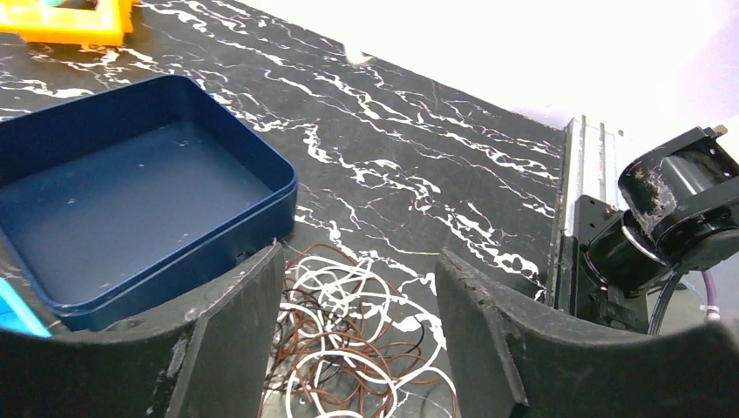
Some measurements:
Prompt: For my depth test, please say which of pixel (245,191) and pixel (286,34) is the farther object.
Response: Pixel (286,34).

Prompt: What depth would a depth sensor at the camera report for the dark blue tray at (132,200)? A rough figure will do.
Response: ~32 centimeters.

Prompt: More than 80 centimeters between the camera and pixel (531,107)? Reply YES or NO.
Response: NO.

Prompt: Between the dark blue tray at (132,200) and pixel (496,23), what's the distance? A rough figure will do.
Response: ~50 centimeters.

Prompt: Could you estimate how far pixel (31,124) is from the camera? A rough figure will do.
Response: ~30 centimeters.

